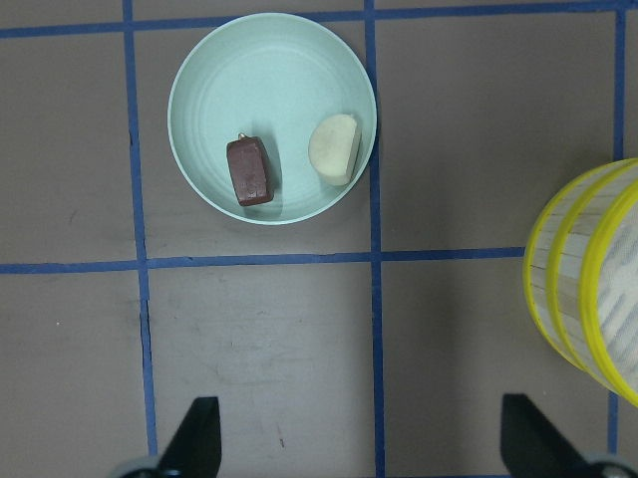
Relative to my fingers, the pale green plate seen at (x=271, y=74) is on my left.
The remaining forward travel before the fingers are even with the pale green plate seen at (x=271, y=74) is 321 millimetres.
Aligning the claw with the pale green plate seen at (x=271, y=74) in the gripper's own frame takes 62 millimetres to the left and 191 millimetres up.
